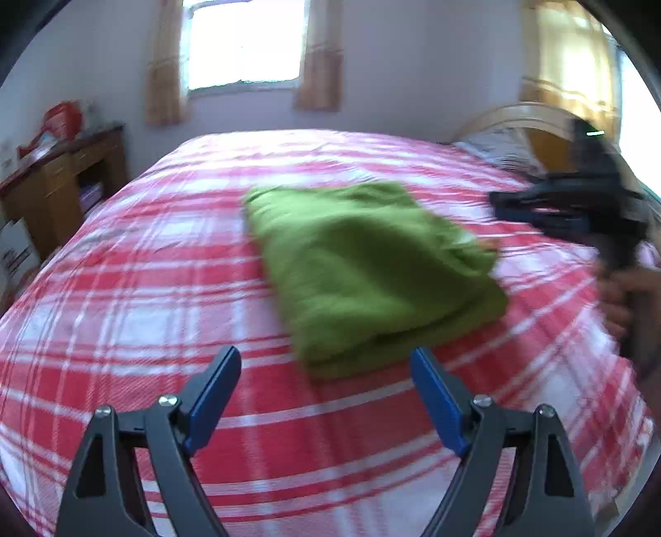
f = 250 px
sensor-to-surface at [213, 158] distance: 64.8 centimeters.
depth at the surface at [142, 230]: 29.7 centimeters.
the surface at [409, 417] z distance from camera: 14.4 centimeters.
